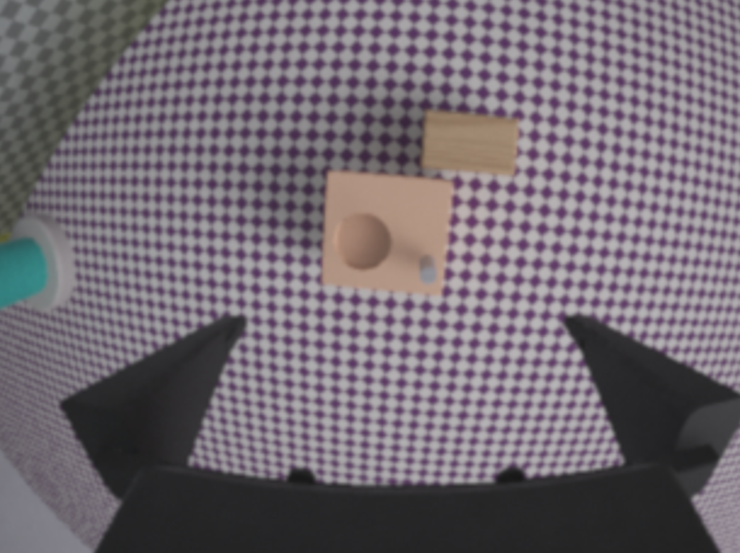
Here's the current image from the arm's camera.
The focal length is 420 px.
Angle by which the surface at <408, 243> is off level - 1 degree
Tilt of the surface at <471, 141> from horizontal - 0 degrees
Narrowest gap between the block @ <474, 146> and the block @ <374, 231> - 6 millimetres
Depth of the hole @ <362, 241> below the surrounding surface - 7 millimetres
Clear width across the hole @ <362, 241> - 32 millimetres
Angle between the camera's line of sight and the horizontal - 74 degrees
